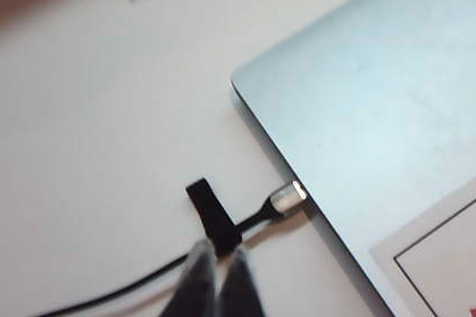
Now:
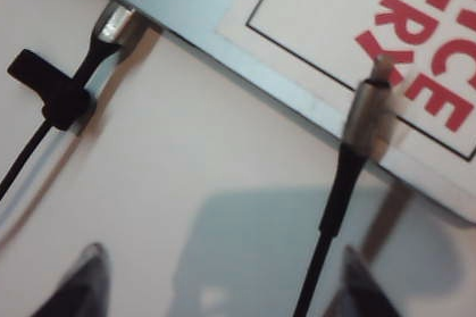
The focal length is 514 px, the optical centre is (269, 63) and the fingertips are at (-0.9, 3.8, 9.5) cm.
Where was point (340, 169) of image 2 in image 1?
out of view
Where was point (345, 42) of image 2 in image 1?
[463, 309]
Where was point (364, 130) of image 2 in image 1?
out of view
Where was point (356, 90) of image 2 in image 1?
out of view
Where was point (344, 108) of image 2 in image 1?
out of view
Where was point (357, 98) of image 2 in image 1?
out of view
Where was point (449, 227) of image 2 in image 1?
out of view
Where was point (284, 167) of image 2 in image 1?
out of view
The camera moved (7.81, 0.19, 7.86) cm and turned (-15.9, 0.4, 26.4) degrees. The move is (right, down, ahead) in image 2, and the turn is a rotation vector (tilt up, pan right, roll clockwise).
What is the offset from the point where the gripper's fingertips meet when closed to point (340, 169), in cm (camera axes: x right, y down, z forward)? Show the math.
In image 1: out of view, so can't triangulate
Depth by eye ≈ 13.6 cm
Right of the camera = (x − centre x) × depth / focal length = (340 − 269) × 13.6 / 514 = 1.9 cm
Down from the camera = (y − centre y) × depth / focal length = (169 − 63) × 13.6 / 514 = 2.8 cm
Offset = (right, down, depth) − fingertips = (1.9, 2.8, 13.6) − (-0.9, 3.8, 9.5) = (2.8, -1.0, 4.1) cm
Between the fingers? no
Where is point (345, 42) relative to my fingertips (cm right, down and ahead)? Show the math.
In image 1: (463, 309)
Lens distortion: small
Corrected for the turn = (463, 309) rotated by (15.9, -0.4, -26.4) degrees = (499, 54)
Disparity in x = 499 − 345 = 154 px
Pixels from centre = 499 − 269 = 230 px
Depth = (focal length × move right − pixels from centre × move ahead) / disparity = (514 × 7.81 − 230 × 7.86) / 154 = (4014.34 − 1807.8) / 154 = 2206.54 / 154 = 14.3 cm
Right of the camera = (x − centre x) × depth / focal length = (345 − 269) × 14.3 / 514 = 2.1 cm
Down from the camera = (y − centre y) × depth / focal length = (42 − 63) × 14.3 / 514 = -0.6 cm
Offset = (right, down, depth) − fingertips = (2.1, -0.6, 14.3) − (-0.9, 3.8, 9.5) = (3.0, -4.4, 4.8) cm
Between the fingers? no
